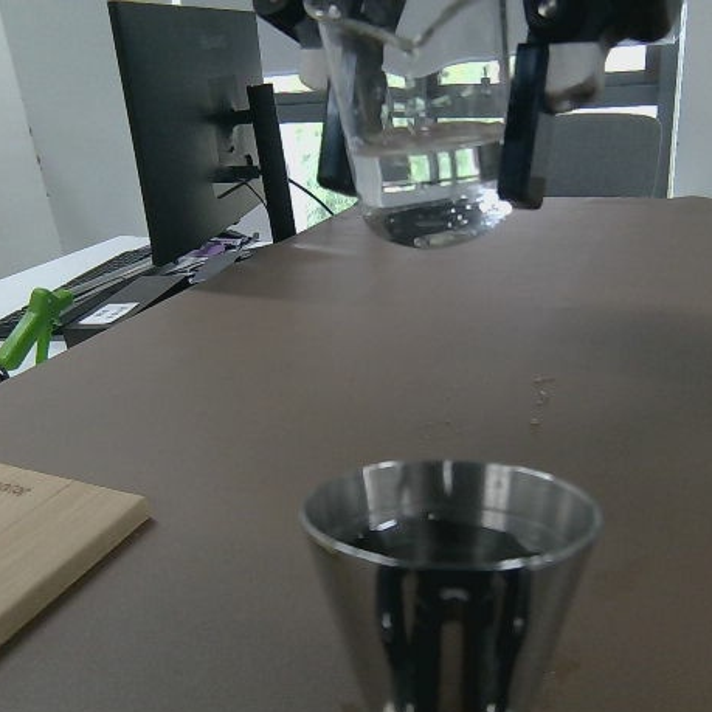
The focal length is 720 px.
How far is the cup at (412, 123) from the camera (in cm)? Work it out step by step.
True size ~ 3.8 cm
Edge pixels: (341, 124), (502, 122)
Apparent size = sqrt((502 - 341)**2 + (124 - 122)**2) = 161 px
Distance from the camera = focal length * true size / apparent size = 720 * 3.8 / 161 = 17.0 cm
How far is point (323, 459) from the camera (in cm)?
53.5
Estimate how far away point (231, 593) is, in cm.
41.0
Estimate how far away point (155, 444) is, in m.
0.576
